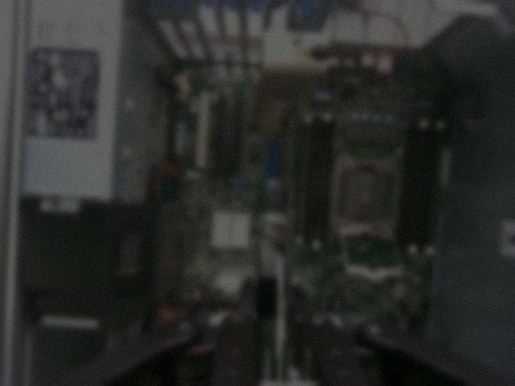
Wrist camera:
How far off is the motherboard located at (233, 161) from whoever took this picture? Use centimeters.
Looks like 37.0 cm.
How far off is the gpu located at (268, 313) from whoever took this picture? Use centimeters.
The depth is 12.8 cm.
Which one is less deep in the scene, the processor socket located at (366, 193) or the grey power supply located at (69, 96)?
It looks like the grey power supply is nearer.
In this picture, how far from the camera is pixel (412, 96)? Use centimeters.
Estimated at 37.8 cm.
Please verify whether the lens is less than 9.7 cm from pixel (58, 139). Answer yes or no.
no
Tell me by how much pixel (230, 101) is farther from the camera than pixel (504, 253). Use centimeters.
About 9.6 cm further away.
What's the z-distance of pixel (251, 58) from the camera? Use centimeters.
It's roughly 35.6 cm from the lens.
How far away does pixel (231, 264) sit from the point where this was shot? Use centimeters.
Somewhere near 38.1 cm.
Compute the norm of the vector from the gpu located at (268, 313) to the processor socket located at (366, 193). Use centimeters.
My estimate is 28.7 cm.
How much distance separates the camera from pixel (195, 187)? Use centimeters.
I'd estimate 37.5 cm.
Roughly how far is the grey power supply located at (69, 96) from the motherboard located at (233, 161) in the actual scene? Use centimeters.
I'd say 18.2 cm.
